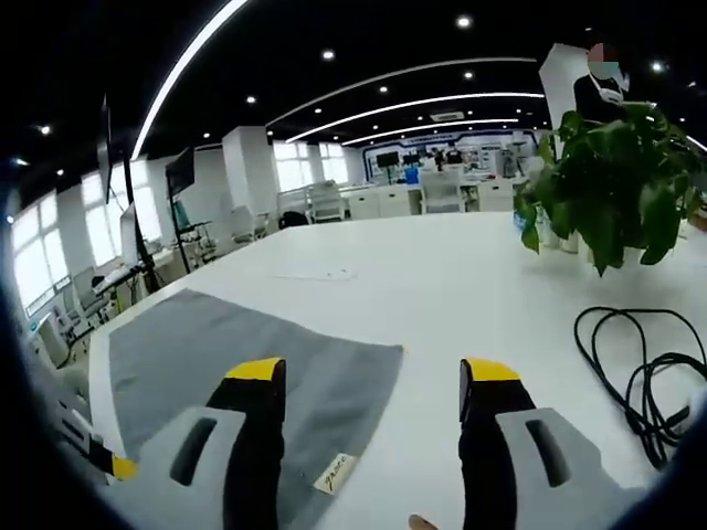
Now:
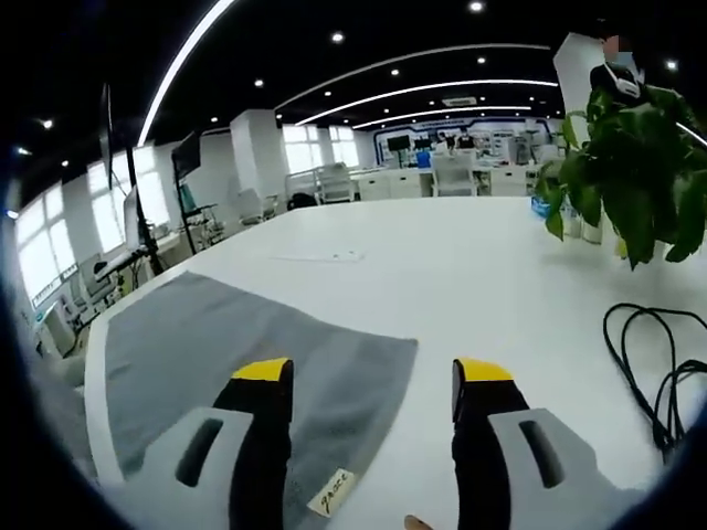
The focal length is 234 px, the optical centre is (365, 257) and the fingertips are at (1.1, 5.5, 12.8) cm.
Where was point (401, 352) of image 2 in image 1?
[388, 357]
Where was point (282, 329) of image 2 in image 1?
[284, 343]
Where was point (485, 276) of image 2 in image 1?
[465, 289]
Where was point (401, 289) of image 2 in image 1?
[388, 303]
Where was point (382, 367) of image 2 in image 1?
[373, 371]
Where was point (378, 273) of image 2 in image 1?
[367, 289]
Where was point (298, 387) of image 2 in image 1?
[291, 388]
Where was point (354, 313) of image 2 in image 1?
[346, 325]
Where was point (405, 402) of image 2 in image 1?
[392, 402]
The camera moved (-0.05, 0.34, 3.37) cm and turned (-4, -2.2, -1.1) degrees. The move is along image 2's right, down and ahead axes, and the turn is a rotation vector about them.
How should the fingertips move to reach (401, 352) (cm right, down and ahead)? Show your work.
Same point in image 1: (388, 357)
Lens distortion: too large to triangulate
Estimated depth ≈ 21.4 cm
Right of the camera ≈ 3.6 cm
Down from the camera ≈ 9.3 cm
From the fingertips = (right, down, depth) - fingertips = (3.6, 9.3, 21.4) - (1.1, 5.5, 12.8) = (2.5, 3.8, 8.6) cm
Between the fingers? no
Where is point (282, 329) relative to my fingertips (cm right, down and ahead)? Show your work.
Same point in image 1: (284, 343)
Lens distortion: too large to triangulate
Estimated depth ≈ 27.7 cm
Right of the camera ≈ -10.7 cm
Down from the camera ≈ 9.3 cm
From the fingertips = (right, down, depth) - fingertips = (-10.7, 9.3, 27.7) - (1.1, 5.5, 12.8) = (-11.8, 3.8, 14.9) cm
Between the fingers? no
